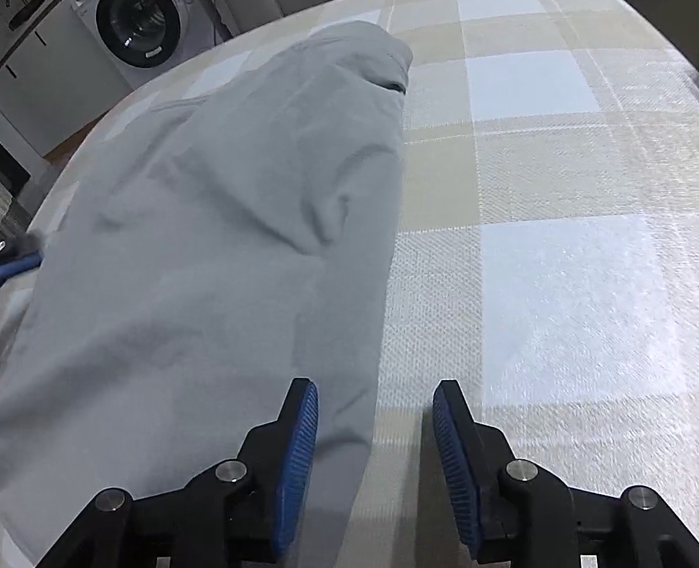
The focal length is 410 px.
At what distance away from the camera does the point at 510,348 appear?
0.418 ft

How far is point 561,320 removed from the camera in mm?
125

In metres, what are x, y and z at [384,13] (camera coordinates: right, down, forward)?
(0.029, -0.250, 0.322)

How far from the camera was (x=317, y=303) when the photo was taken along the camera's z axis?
6.31 inches

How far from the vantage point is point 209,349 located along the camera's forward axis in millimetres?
162

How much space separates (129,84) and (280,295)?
7.748 ft

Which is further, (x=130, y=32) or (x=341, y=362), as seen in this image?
(x=130, y=32)

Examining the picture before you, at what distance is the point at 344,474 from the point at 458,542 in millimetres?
42

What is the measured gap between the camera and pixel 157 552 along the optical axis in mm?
65

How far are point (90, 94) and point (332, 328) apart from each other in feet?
9.132

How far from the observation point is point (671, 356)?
10.4 centimetres

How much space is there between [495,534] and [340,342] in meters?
0.094

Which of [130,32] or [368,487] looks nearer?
[368,487]

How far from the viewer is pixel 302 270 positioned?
0.171 meters

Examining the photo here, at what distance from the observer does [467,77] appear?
221mm

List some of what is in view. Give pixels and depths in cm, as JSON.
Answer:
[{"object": "grey garment", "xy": [221, 245], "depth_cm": 19.2}]

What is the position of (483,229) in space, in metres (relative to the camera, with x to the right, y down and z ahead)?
(0.053, -0.022, 0.158)

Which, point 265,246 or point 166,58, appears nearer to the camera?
point 265,246
